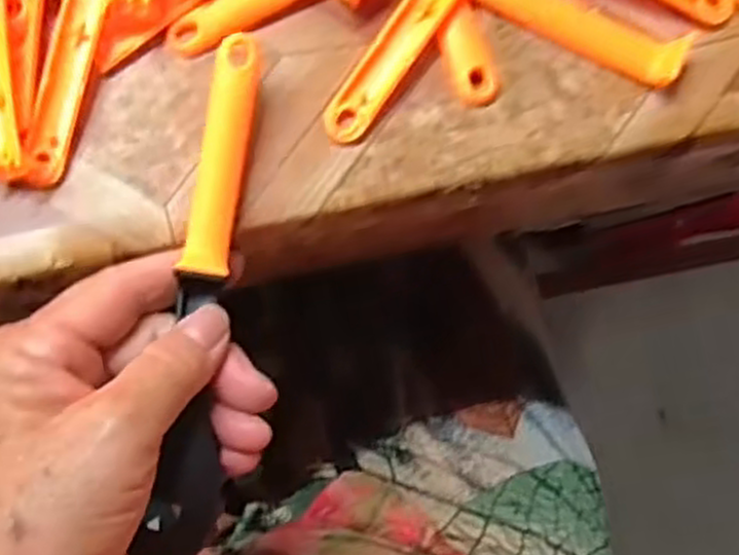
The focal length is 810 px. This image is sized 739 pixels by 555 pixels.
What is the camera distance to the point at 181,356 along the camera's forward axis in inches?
9.44

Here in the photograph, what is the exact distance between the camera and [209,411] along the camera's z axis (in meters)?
0.26

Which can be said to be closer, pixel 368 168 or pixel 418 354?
pixel 368 168

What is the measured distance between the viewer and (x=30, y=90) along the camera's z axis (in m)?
0.26

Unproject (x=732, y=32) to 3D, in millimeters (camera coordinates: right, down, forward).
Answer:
(117, -79, 320)

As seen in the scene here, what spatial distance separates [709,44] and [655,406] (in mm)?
883

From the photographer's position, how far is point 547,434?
435mm

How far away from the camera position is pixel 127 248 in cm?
26.6

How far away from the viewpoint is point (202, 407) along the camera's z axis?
25.7cm

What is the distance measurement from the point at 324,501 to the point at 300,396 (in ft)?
0.26

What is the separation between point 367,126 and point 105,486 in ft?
0.49

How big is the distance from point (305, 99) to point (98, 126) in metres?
0.07

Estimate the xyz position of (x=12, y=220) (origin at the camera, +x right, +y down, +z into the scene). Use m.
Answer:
(-0.120, -0.020, 0.259)

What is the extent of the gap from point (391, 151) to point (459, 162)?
0.02 m

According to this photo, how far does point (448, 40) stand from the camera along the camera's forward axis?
0.30 m

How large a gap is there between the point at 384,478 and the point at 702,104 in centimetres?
21.5

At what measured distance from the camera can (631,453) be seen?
1.13m

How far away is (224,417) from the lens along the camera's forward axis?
10.10 inches

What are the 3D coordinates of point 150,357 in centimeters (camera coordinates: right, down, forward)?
(-6.6, 2.4, 23.5)
